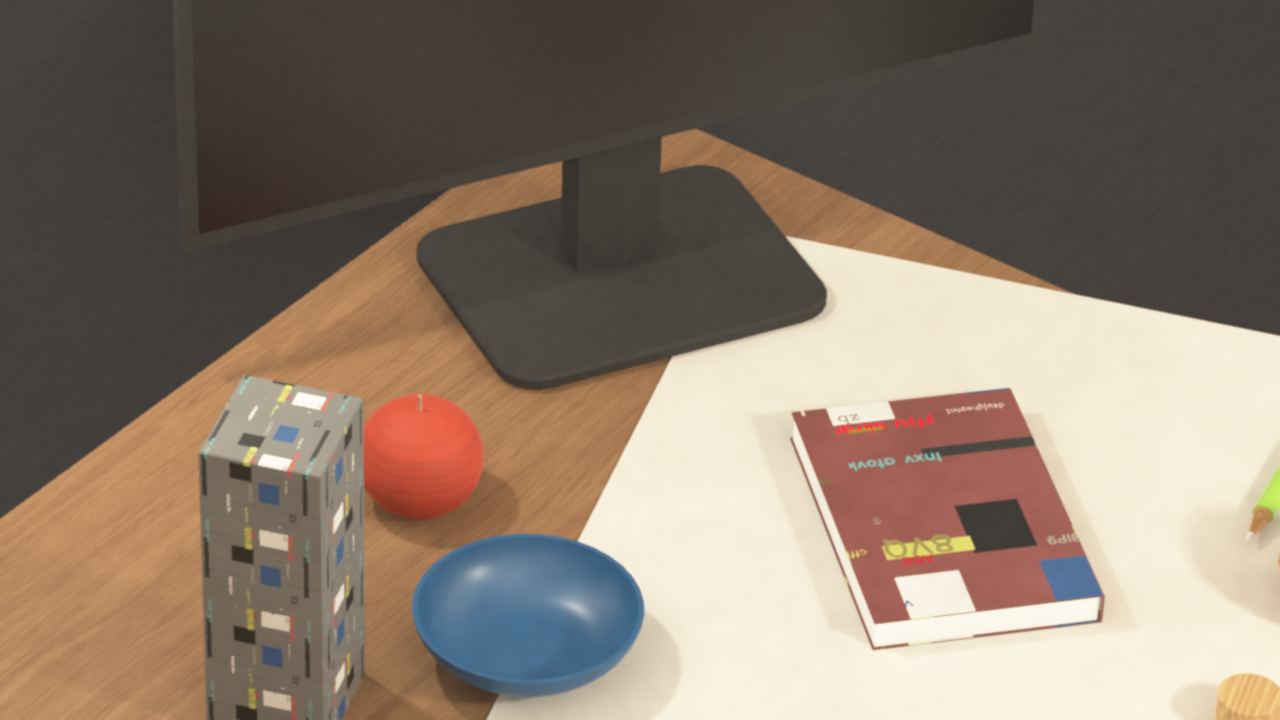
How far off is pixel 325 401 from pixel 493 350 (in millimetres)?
356

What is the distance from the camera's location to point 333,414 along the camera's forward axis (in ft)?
8.922

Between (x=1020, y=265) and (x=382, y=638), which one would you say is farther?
(x=1020, y=265)

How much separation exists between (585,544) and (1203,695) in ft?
1.178

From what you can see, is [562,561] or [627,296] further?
[627,296]

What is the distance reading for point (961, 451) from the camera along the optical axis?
299.1 cm

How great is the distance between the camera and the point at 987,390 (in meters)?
3.039

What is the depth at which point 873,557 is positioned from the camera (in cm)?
291.0

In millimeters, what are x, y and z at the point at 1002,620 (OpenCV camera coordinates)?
(206, 148, 2886)

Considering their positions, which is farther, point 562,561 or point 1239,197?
point 1239,197

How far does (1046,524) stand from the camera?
293.8 cm

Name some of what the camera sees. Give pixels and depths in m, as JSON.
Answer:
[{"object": "book", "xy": [945, 519], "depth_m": 2.940}, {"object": "monitor", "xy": [533, 99], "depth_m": 3.032}]

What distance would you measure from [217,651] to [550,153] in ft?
1.452

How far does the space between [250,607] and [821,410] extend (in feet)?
1.417

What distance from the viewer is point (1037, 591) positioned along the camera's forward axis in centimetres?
289.0

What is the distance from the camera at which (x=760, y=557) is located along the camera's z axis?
115.71 inches

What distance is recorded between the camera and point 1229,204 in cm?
456.2

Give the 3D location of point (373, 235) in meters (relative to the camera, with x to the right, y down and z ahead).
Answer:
(-0.235, -0.110, 4.488)
